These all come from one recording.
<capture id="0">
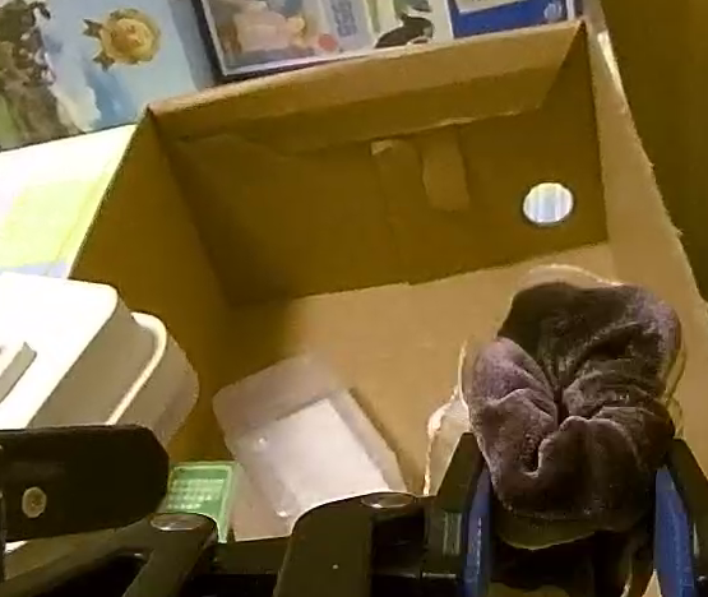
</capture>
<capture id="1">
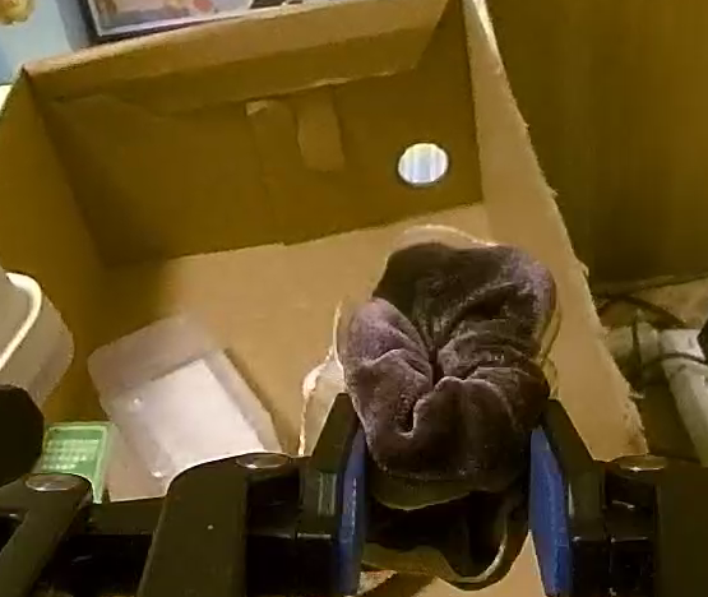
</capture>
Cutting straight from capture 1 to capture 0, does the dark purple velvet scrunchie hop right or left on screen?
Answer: right
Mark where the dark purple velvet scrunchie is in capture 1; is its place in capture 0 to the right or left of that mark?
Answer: right
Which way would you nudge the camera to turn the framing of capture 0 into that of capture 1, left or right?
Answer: right
